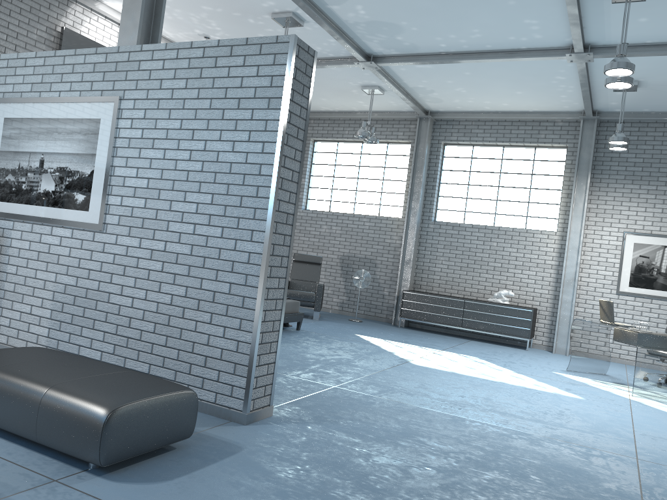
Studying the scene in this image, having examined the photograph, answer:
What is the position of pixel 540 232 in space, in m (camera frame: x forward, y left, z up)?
(9.89, -3.55, 0.30)

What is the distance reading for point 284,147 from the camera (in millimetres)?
3716

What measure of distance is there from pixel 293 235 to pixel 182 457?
158cm

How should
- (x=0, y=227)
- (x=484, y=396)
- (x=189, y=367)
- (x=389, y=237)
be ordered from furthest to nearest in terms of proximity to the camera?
(x=389, y=237) → (x=484, y=396) → (x=0, y=227) → (x=189, y=367)

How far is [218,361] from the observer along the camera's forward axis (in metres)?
3.77

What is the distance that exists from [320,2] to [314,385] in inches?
171

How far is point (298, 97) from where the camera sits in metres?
3.80

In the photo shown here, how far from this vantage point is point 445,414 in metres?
4.56

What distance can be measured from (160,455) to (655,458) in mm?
3361

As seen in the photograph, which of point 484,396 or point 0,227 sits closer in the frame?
point 0,227

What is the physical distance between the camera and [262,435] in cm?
349

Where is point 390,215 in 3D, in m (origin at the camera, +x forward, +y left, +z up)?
(11.32, -1.12, 0.67)

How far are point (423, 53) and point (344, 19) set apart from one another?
1341mm

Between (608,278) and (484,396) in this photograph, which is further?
(608,278)

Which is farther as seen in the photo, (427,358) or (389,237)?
(389,237)

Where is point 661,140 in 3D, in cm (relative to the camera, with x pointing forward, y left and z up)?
(918, -521, 173)

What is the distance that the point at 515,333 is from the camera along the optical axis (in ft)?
31.1

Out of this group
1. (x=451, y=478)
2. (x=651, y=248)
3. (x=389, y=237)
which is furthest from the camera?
(x=389, y=237)

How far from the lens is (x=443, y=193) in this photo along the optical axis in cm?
1089

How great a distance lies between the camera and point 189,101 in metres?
4.02

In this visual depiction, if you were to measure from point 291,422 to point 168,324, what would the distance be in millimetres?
1077

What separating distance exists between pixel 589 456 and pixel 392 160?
8.14 m

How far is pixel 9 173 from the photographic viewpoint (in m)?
4.81
